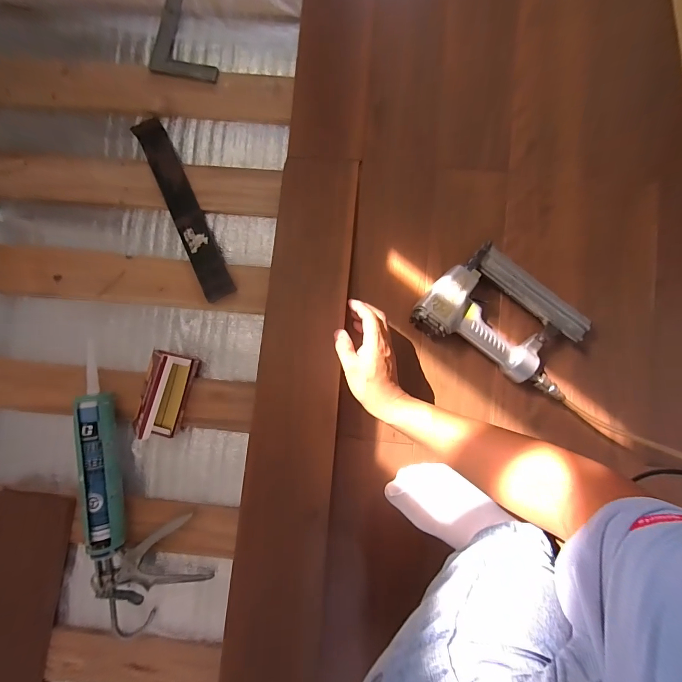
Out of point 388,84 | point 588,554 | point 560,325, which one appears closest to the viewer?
point 588,554

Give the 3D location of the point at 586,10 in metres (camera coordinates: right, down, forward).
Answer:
(0.407, -0.547, 0.563)

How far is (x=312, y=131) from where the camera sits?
55.3 centimetres

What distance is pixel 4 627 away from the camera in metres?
0.527

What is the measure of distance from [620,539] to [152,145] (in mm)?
780

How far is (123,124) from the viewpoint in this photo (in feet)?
1.958

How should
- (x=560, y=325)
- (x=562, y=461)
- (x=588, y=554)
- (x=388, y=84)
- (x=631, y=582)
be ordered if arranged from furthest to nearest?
(x=388, y=84), (x=560, y=325), (x=562, y=461), (x=588, y=554), (x=631, y=582)

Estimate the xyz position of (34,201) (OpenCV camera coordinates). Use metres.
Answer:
(-0.528, -0.241, 0.587)

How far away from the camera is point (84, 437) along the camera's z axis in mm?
511

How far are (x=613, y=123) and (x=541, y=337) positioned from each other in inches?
15.01

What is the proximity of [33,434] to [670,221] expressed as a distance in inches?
43.69

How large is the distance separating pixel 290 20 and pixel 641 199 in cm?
66.1

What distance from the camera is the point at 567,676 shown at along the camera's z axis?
18.4 cm

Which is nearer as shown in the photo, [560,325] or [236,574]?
[236,574]

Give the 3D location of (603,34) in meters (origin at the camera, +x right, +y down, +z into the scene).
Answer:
(0.431, -0.504, 0.559)

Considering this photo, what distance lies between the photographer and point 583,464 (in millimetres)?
334

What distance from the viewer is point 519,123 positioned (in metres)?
0.563

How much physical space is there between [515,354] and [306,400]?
31.7cm

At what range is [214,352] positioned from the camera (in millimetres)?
572

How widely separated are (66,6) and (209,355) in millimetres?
673

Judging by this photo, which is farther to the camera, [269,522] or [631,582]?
[269,522]

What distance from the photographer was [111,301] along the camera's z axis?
573 millimetres

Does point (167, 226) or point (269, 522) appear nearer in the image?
point (269, 522)
